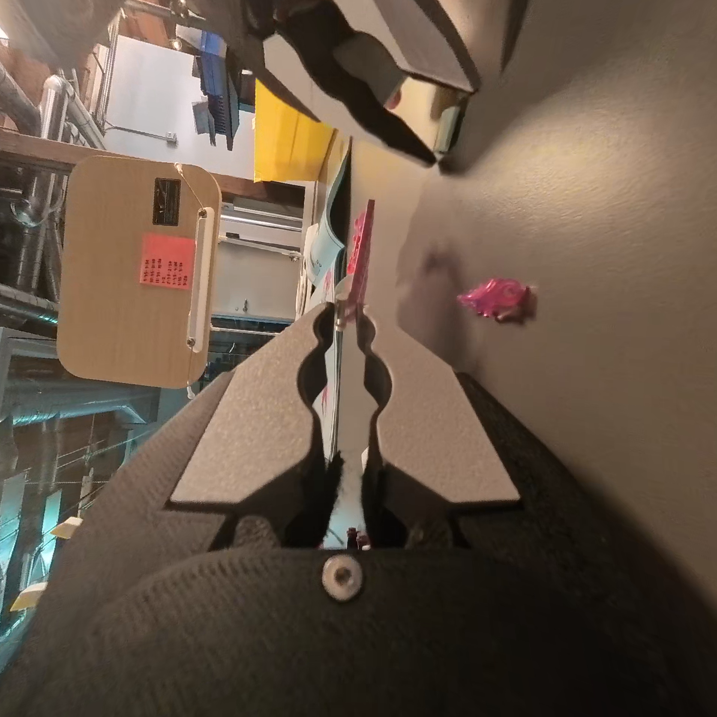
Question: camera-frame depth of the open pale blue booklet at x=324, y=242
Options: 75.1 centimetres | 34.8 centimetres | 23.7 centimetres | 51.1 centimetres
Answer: 34.8 centimetres

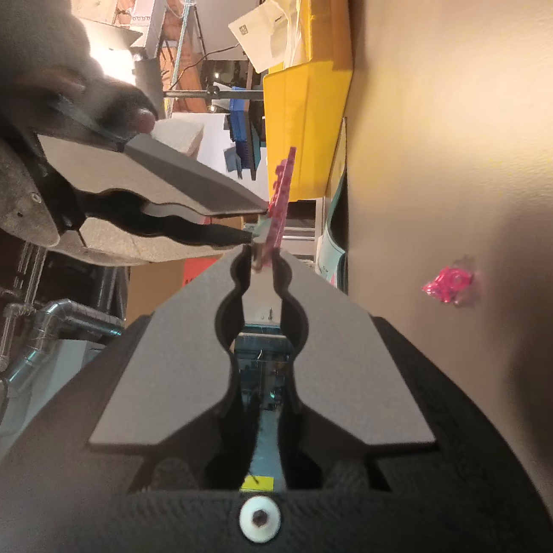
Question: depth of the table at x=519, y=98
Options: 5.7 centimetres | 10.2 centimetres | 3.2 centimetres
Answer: 10.2 centimetres

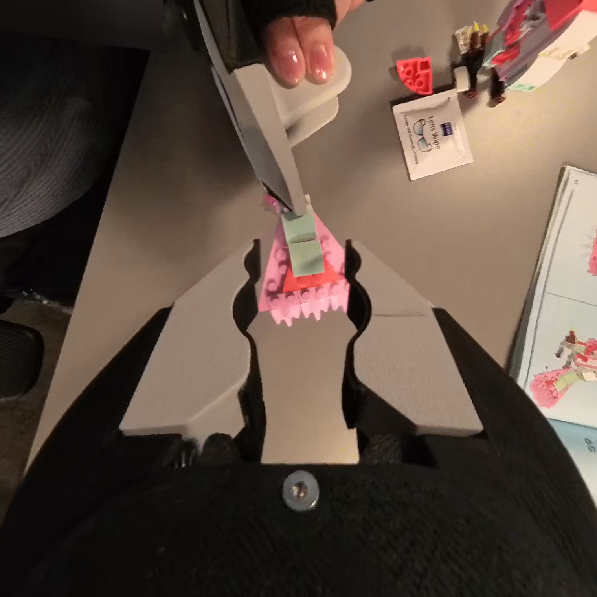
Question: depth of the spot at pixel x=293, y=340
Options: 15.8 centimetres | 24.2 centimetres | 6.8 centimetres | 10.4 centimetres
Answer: 24.2 centimetres

